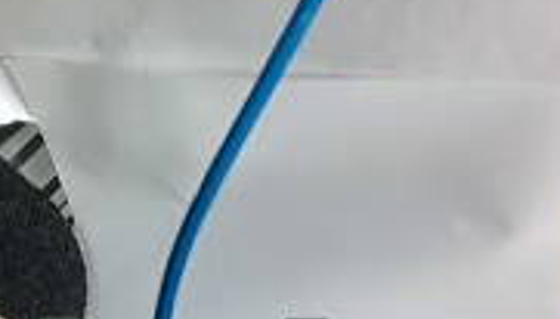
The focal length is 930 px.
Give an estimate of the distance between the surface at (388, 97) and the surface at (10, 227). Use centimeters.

21.1 cm

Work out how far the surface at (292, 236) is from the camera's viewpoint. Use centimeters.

42.1 cm

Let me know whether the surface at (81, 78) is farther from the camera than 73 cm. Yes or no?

No

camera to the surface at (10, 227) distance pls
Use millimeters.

462 mm

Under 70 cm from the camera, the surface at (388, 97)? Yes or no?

Yes

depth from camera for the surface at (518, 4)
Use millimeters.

320 mm

